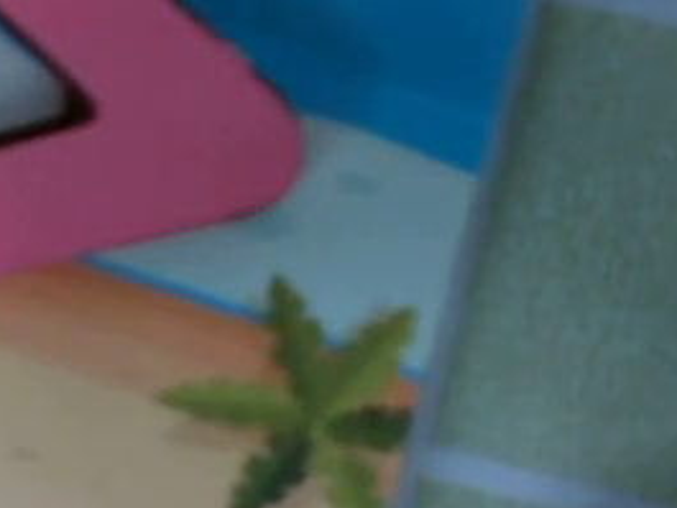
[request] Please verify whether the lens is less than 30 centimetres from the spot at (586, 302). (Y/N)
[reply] Y
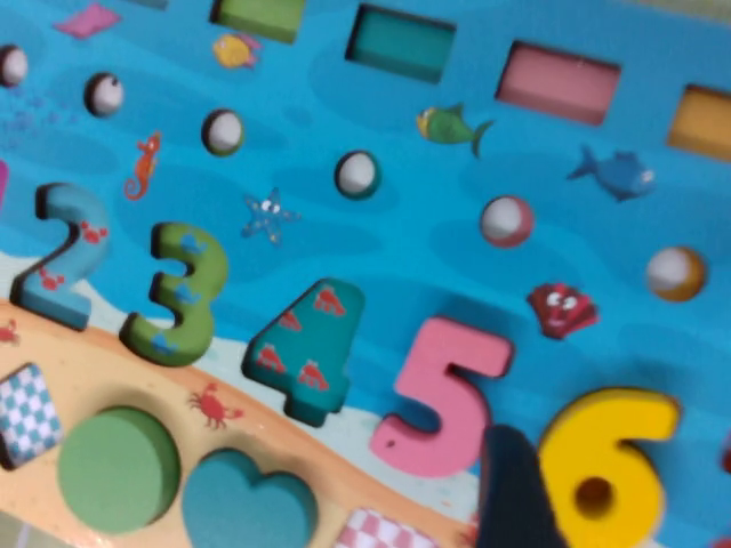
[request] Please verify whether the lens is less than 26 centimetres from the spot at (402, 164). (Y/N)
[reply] Y
